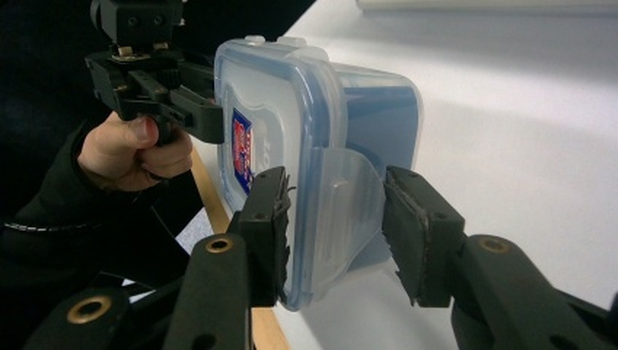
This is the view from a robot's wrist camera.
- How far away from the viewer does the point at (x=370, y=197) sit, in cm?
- about 10.0cm
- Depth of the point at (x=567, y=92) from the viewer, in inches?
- about 6.8in
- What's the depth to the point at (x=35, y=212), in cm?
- about 30.2cm
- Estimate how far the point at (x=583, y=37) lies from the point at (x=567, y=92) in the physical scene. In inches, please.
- about 1.7in
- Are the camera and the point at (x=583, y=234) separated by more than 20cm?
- no
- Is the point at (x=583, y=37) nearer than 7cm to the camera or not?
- no
